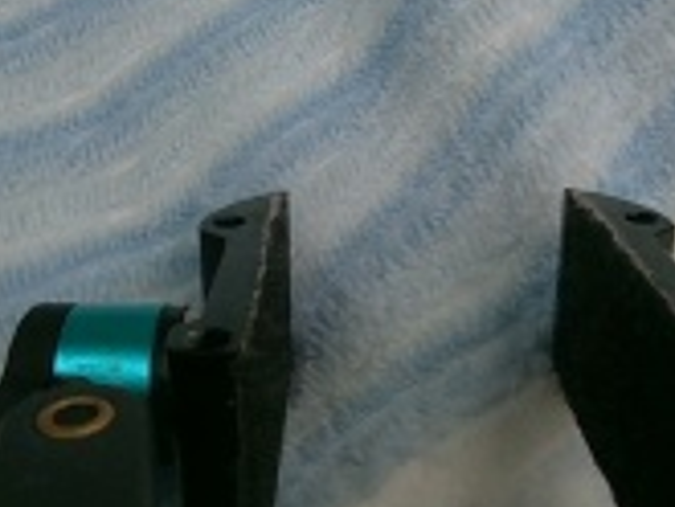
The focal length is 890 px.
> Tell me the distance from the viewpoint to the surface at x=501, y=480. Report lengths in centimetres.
The z-distance from the camera to the surface at x=501, y=480 is 9.3 cm.
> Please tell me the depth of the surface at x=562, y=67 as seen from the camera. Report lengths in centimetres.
The distance between the lens and the surface at x=562, y=67 is 13.0 cm.
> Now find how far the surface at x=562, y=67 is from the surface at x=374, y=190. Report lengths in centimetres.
The Euclidean distance from the surface at x=374, y=190 to the surface at x=562, y=67 measures 3.5 cm.
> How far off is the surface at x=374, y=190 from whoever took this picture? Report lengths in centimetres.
The camera is separated from the surface at x=374, y=190 by 11.9 cm.
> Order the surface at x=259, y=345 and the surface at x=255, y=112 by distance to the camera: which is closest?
The nearer to the camera, of the surface at x=259, y=345 and the surface at x=255, y=112, is the surface at x=259, y=345.
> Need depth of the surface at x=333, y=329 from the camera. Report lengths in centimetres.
The surface at x=333, y=329 is at a depth of 10.3 cm.
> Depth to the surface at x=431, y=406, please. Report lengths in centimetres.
The surface at x=431, y=406 sits 9.7 cm from the camera.
